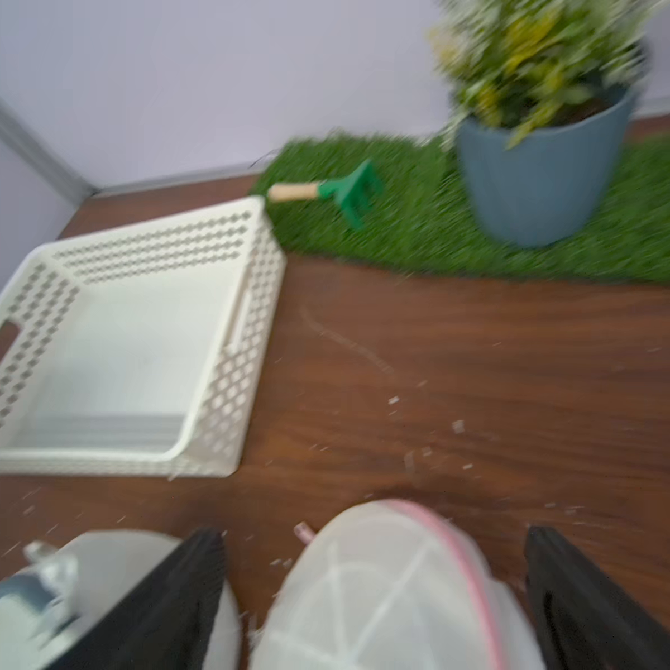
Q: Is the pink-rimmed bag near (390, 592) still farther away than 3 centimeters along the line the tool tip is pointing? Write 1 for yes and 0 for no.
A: 1
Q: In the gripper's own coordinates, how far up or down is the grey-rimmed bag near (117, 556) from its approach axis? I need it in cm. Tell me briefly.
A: Move 12.0 centimeters down.
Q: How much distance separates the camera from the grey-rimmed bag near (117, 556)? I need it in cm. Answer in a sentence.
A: Measured from the camera, the grey-rimmed bag near (117, 556) is 22.2 centimeters away.
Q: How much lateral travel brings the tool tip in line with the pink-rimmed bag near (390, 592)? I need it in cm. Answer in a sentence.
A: Laterally, the pink-rimmed bag near (390, 592) lies away from the gripper tips by 1.7 centimeters right.
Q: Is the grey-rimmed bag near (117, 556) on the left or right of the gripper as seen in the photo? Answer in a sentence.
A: Horizontally, the grey-rimmed bag near (117, 556) is offset from the gripper to the left.
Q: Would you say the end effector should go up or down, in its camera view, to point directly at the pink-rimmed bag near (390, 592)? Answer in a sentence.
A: Going by the hand-eye camera, the hand must shift toward the pink-rimmed bag near (390, 592) down.
